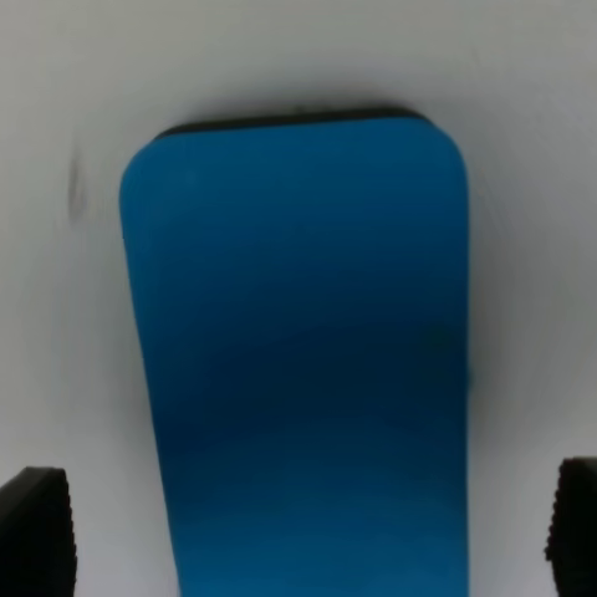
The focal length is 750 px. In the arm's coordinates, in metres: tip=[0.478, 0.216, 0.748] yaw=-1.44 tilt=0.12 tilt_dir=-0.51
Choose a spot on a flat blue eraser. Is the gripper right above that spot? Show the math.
Flat blue eraser: at (297, 335)
Going straight down, the gripper lands at: (307, 462)
Offset right in the picture ≈ -0.001 m
Offset up in the picture ≈ 0.023 m
Picture right, in the arm's axes = (cos(yaw), sin(yaw)) = (cos(-1.44), sin(-1.44)) = (0.130, -0.991)
Picture up, in the arm's axes = (-sin(yaw), cos(yaw)) = (0.991, 0.130)
Move = offset right × picture right + offset up × picture up = -0.001 × (0.130, -0.991) + 0.023 × (0.991, 0.130) = (0.023, 0.004) m
Target = tip + move = (0.478, 0.216) + (0.023, 0.004) = (0.501, 0.220) m
Distance to move = √(0.023² + 0.004²) = 0.023 m
Lined up (within 0.02 m)? 0.023 ≥ 0.02, so no
